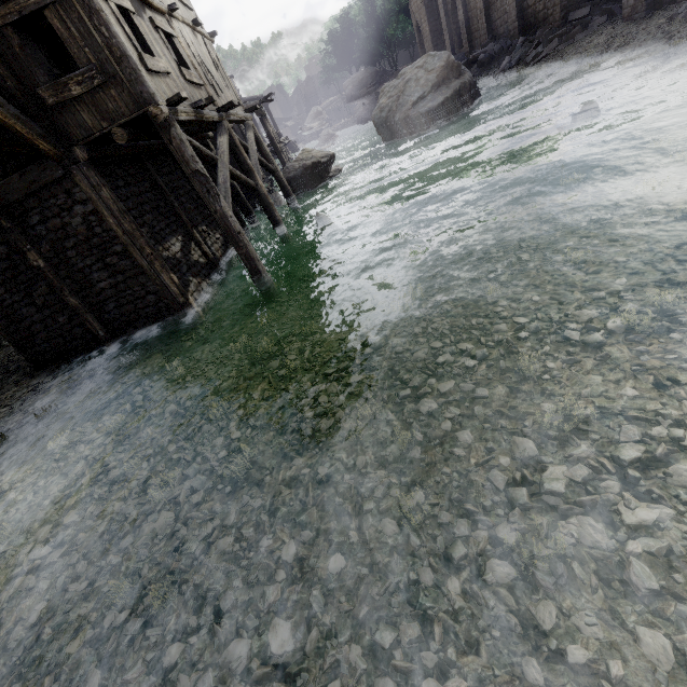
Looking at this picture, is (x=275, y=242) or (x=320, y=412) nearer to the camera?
(x=320, y=412)

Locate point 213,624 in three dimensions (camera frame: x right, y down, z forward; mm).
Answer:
(-1200, 2580, 3166)

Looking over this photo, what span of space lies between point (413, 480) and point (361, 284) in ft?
17.0

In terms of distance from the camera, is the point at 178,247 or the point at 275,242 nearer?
the point at 178,247

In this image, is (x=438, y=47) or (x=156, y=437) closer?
(x=156, y=437)

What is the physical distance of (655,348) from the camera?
150 inches

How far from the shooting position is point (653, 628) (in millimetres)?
2221

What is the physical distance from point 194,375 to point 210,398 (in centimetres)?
122

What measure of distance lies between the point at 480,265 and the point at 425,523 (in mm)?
4975

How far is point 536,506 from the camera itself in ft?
9.91

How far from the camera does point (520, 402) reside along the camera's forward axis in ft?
12.8

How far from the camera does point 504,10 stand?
23.4m

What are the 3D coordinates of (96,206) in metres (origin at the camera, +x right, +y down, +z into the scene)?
(-5.80, -3.21, 8.06)

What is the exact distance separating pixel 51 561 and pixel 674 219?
10.2 meters

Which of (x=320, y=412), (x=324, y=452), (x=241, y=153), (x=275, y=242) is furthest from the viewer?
(x=275, y=242)

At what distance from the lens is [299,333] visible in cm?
710

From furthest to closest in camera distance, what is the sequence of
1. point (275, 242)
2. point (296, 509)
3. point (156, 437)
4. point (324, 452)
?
point (275, 242) → point (156, 437) → point (324, 452) → point (296, 509)

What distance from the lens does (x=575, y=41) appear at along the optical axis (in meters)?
17.4

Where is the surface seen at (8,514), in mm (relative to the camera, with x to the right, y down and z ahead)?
(-5340, 2725, 5479)

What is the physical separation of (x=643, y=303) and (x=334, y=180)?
18686 millimetres

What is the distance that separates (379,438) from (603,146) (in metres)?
9.80

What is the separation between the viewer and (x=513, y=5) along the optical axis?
21.6 metres

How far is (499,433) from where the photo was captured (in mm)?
3707
